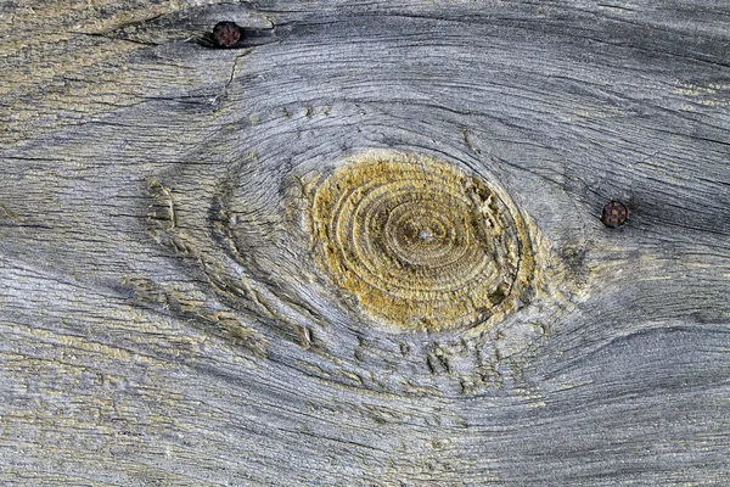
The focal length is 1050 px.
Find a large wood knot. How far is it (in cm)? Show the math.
Location: (420, 241)
Endpoints: (313, 200), (527, 283)
Span in pixels = √((527 - 313)² + (283 - 200)²) = 230 px
Actual span ≈ 6.5 cm
Distance = focal length · actual span / span in pixels = 1050 · 6.5 / 230 = 29.7 cm
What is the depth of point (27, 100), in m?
0.30
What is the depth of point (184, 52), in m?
0.30
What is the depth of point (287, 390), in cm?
31.0
